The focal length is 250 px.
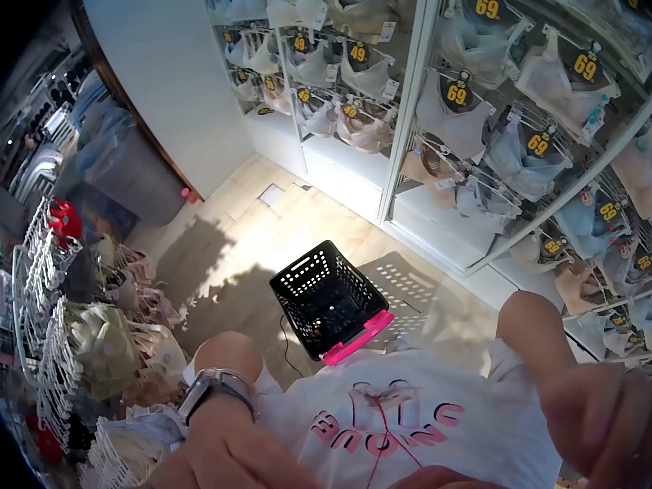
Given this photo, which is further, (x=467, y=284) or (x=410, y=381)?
(x=467, y=284)

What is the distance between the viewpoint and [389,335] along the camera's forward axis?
135.2 centimetres

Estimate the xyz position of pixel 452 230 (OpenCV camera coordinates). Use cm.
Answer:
(66.1, -7.9, 119.6)

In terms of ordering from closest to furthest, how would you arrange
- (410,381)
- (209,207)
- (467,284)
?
(410,381)
(467,284)
(209,207)

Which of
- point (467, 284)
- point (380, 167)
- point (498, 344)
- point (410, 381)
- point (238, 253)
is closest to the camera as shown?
point (498, 344)

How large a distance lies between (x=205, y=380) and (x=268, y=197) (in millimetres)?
1776

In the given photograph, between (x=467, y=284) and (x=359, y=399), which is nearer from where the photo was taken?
(x=359, y=399)

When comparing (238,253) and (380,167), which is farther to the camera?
(238,253)

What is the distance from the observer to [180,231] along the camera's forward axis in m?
1.750

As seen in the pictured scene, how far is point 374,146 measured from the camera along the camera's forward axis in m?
1.101

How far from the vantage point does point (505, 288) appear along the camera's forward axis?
108.0 centimetres

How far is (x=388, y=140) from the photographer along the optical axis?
3.708 feet

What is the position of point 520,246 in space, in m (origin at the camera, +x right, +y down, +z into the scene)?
(0.852, 0.001, 0.862)

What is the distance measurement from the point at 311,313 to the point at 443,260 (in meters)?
0.878

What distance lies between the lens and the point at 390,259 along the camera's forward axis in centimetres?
159.4

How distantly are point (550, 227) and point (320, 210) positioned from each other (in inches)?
56.63

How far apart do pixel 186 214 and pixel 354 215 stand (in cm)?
134.5

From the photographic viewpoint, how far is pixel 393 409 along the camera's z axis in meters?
0.271

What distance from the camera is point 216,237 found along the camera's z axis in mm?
1754

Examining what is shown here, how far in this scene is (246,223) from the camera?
1.771 m

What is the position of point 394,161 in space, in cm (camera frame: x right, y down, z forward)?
(30.8, -38.1, 107.7)

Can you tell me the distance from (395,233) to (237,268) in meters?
1.087

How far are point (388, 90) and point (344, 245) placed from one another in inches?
39.63
